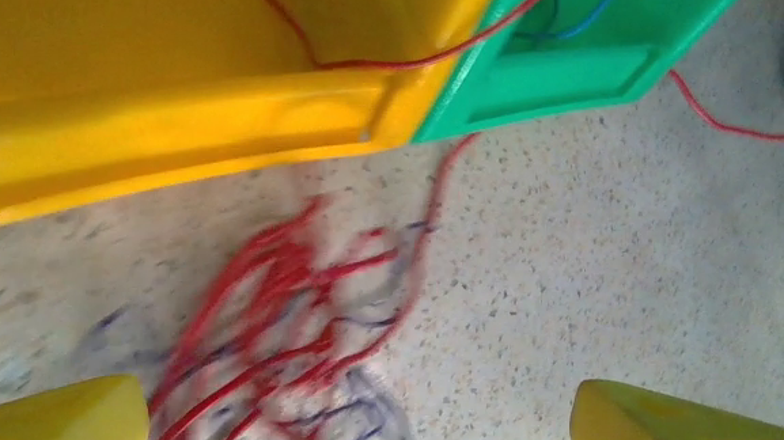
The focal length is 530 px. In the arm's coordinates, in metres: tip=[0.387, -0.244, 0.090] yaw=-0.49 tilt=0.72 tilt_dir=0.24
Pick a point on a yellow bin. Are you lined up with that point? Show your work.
Yellow bin: pixel (188, 23)
Where the gripper would land if it went straight down: (216, 324)
Error right in the image ~ -0.009 m
Error up in the image ~ 0.086 m
Image right, in the arm's axes = (cos(yaw), sin(yaw)) = (cos(-0.49), sin(-0.49)) = (0.882, -0.471)
Image up, in the arm's axes = (-sin(yaw), cos(yaw)) = (0.471, 0.882)
Move = error right * image right + error up * image up = -0.009 * (0.882, -0.471) + 0.086 * (0.471, 0.882) = (0.033, 0.080) m
Goal = tip + move = (0.387, -0.244) + (0.033, 0.080) = (0.420, -0.164) m
Distance to move = sqrt(0.033**2 + 0.080**2) = 0.087 m
Lined up (within 0.02 m)? 0.087 >= 0.02, so no
